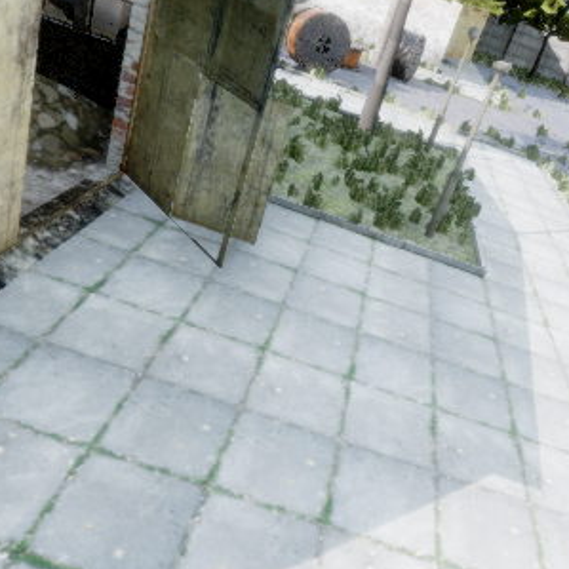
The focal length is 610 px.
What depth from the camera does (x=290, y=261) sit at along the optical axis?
881 centimetres

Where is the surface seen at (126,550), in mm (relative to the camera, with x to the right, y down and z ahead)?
(-1069, 1848, 4547)

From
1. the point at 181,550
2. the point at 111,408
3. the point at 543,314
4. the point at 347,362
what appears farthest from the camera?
the point at 543,314

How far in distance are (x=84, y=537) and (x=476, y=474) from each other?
12.0 ft

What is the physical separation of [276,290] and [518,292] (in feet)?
15.1

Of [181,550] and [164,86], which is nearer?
[181,550]

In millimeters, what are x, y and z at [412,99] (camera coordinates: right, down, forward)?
(4934, -7091, 22448)

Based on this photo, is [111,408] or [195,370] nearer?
[111,408]

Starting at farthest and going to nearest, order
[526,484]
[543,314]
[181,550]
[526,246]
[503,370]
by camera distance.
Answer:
[526,246], [543,314], [503,370], [526,484], [181,550]

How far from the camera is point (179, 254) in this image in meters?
8.17

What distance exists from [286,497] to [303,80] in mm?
16601

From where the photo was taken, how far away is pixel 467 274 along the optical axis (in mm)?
10134

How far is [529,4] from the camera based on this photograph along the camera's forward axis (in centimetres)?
4064

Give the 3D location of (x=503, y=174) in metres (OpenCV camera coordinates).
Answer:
(6.38, -3.23, 16.85)

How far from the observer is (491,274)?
34.2 feet

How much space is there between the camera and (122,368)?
6.09 metres

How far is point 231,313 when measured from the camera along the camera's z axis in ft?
24.1

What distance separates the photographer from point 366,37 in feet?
101

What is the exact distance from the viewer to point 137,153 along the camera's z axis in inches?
358

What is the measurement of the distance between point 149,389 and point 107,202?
146 inches

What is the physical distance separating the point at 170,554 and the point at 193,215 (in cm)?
494

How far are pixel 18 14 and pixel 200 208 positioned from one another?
135 inches

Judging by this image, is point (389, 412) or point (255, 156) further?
point (255, 156)
